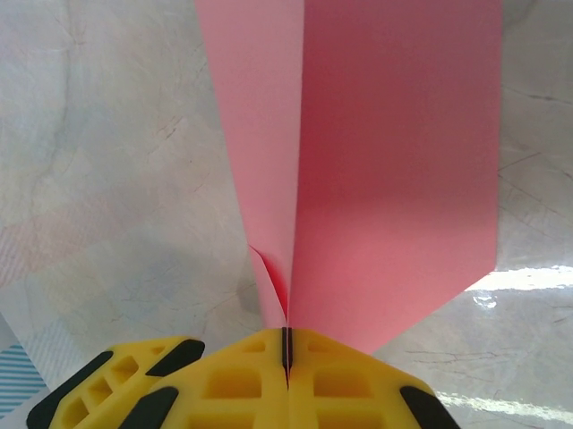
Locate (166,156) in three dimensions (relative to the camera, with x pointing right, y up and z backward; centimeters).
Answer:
(-5.5, 2.8, -16.8)

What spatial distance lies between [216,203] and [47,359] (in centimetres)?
45.7

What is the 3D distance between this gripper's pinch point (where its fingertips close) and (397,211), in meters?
0.055

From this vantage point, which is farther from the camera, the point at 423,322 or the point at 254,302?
the point at 254,302

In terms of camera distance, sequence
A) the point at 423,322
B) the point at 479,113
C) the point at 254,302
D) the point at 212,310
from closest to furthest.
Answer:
the point at 479,113
the point at 423,322
the point at 254,302
the point at 212,310

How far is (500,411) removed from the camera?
0.125 m

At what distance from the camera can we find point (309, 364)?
7.0 cm

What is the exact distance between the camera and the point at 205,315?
0.675 ft

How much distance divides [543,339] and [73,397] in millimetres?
177

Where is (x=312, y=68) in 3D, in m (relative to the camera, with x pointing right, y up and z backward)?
(0.010, 0.047, -0.111)

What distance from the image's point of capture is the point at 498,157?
0.094m

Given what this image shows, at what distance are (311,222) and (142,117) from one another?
0.098 metres

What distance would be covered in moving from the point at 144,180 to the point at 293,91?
10.5cm

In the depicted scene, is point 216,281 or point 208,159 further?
point 216,281

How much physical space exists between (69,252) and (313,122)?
0.249 m

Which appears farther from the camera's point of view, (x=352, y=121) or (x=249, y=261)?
(x=249, y=261)

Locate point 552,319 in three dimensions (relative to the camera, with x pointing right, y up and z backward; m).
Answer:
(0.080, -0.031, -0.103)

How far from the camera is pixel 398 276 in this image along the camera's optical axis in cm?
12.3

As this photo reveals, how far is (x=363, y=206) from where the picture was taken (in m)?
0.119

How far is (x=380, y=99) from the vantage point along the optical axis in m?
0.103

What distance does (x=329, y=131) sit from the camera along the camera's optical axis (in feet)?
0.379

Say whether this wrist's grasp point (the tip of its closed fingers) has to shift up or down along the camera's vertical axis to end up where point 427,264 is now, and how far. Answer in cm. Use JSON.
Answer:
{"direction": "up", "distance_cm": 1.9}

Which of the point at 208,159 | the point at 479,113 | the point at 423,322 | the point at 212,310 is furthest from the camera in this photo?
the point at 212,310

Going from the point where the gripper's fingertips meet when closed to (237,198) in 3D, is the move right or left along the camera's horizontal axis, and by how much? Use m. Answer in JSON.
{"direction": "left", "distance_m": 0.021}

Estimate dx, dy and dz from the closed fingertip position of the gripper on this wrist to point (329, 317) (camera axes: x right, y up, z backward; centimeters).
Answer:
(1.8, -0.8, -5.4)

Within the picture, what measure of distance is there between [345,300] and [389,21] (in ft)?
0.319

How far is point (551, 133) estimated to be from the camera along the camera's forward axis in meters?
0.086
